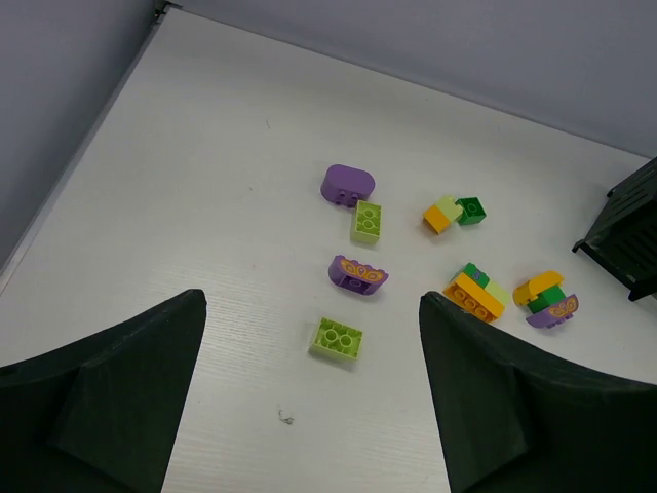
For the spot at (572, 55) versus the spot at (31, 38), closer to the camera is the spot at (31, 38).
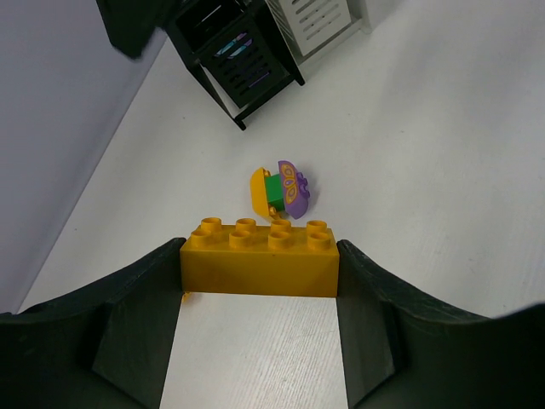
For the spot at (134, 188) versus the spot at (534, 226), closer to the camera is the spot at (534, 226).
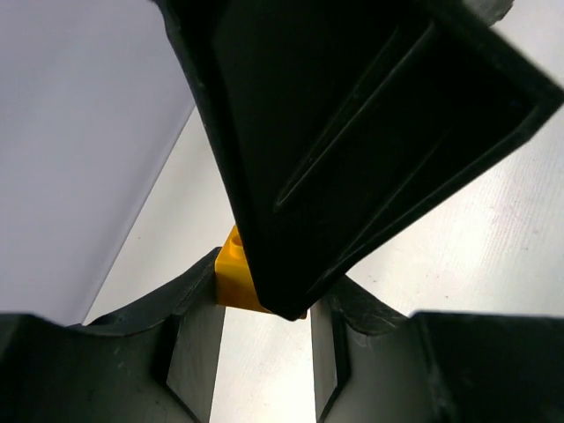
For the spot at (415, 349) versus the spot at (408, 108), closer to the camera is the spot at (415, 349).
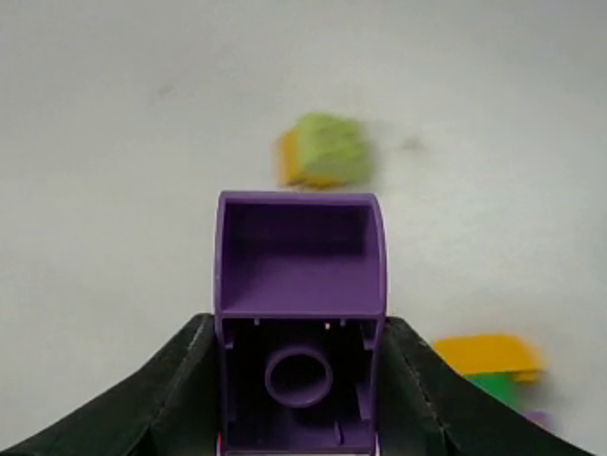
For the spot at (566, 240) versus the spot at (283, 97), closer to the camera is the spot at (566, 240).
